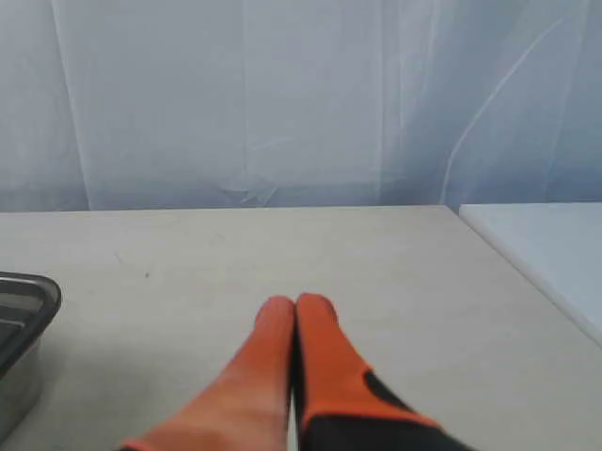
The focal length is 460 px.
Input: How far from pixel (200, 281) is the steel lunch box near (21, 315) in centimeters?
Output: 20.6 centimeters
Input: Pixel (360, 147) and the steel lunch box near (21, 315): which is further from the camera?
Output: pixel (360, 147)
Input: I'm checking: pixel (200, 281) further than 100 centimeters from the camera? (yes/no)
Output: no
Input: How much further from the camera does pixel (192, 77) appear to be than pixel (352, 268) in centimeters?
Output: 10.4 centimeters
Input: For the log: distance between pixel (111, 401) and pixel (345, 377) in centimeters?
Output: 34.2 centimeters
Input: Give the depth of pixel (111, 401) relative to the camera. I need it in centimeters.
Output: 36.0 centimeters
Input: Is pixel (562, 200) in excess of 100 centimeters from the lens? (yes/no)
Output: no
Input: depth from camera for pixel (345, 377)
I need it in centimeters.
Output: 7.9 centimeters
